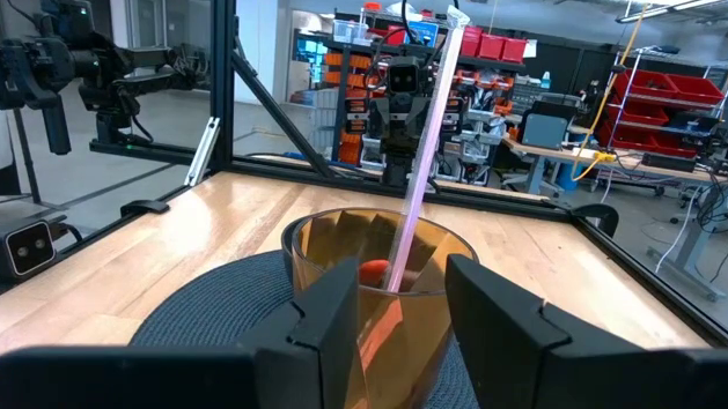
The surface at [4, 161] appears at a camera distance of 85.1 in.
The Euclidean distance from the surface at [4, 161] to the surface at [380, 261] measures 112.8 in.
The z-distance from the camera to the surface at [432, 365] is 6.9 in.
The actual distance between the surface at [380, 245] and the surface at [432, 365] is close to 3.0 in.
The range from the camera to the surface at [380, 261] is 9.0 in.
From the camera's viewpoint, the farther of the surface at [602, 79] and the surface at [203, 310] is the surface at [602, 79].
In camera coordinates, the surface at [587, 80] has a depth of 172.0 in.
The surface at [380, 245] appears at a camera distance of 9.0 in.
